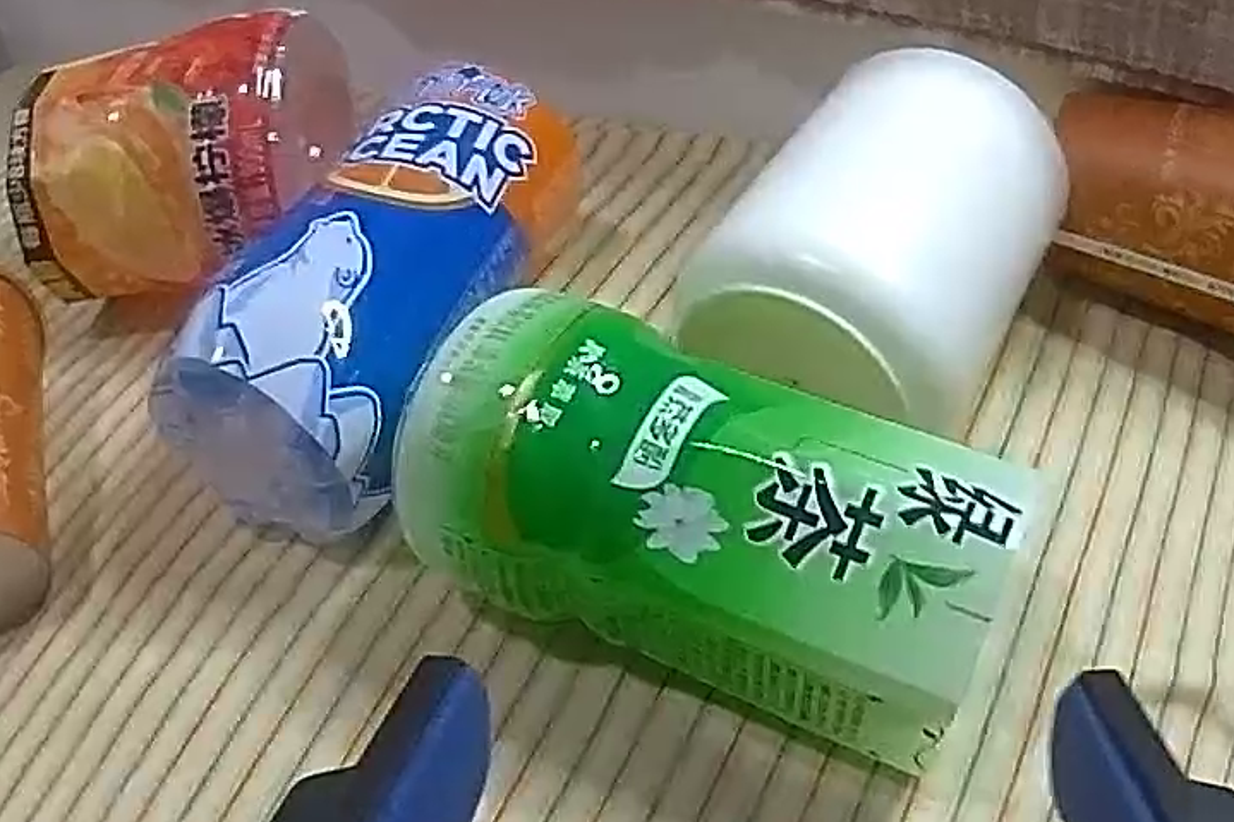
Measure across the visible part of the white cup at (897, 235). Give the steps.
True span ≈ 6.8 cm
Endpoints: (760, 171), (1024, 295)
Span in pixels = sqrt((1024 - 760)^2 + (295 - 171)^2) = 292 px
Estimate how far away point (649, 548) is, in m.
0.183
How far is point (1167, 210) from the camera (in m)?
0.262
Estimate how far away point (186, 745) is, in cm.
20.1
